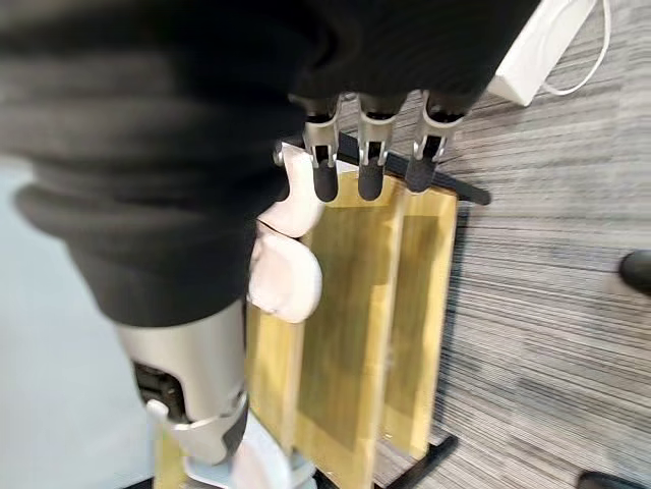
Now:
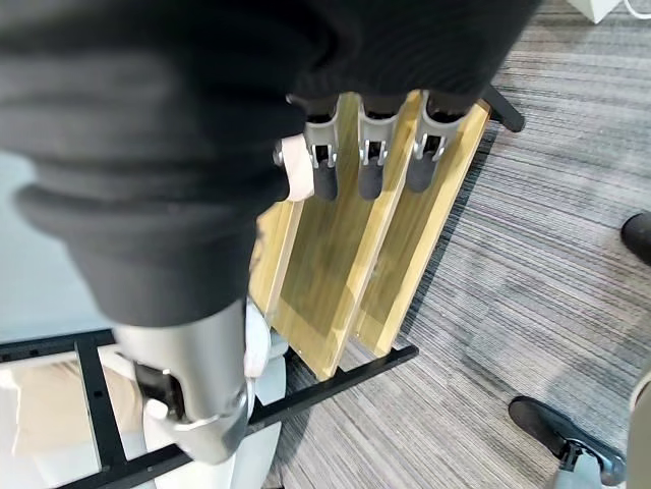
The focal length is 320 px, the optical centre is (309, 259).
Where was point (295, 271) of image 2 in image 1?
[308, 374]
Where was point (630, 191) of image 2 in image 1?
[611, 234]
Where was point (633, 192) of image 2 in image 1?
[614, 235]
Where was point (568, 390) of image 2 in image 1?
[632, 454]
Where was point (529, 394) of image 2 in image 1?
[593, 468]
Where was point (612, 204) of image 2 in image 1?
[599, 250]
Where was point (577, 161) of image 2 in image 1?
[552, 218]
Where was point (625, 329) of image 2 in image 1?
out of view
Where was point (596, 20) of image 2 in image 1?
[526, 103]
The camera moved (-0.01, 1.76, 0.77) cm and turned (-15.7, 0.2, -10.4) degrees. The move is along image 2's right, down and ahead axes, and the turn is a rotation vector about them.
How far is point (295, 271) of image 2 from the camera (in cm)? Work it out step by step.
Same point in image 1: (308, 374)
Lens distortion: small
Corrected for the turn = (308, 374) rotated by (15.7, -0.2, 10.4) degrees = (295, 280)
Disparity in y = 280 - 271 = 9 px, too small to triangulate
Depth by eye: about 62.9 cm
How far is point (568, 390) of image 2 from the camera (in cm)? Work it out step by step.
Same point in image 1: (632, 454)
Lens distortion: too large to triangulate
Depth by eye: about 55.5 cm
